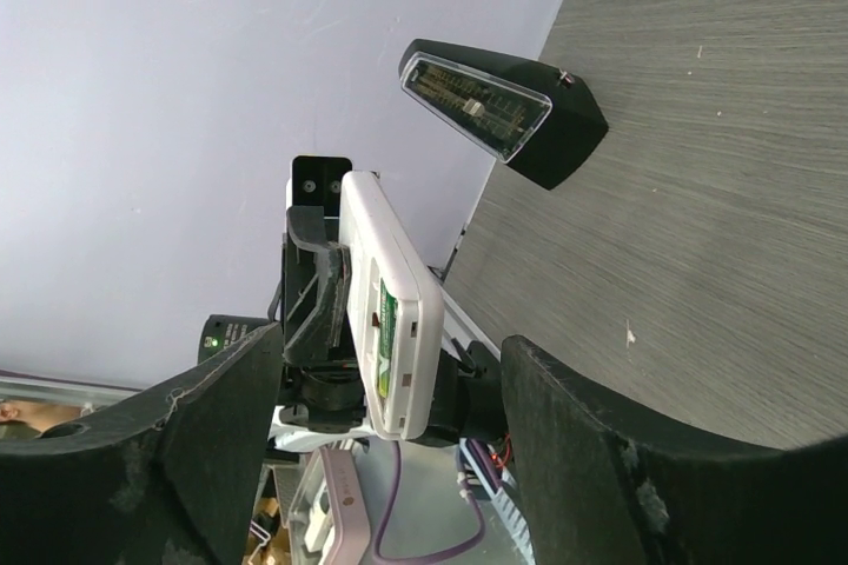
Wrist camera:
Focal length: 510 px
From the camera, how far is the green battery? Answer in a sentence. The distance between the lens and the green battery is 14.6 centimeters.
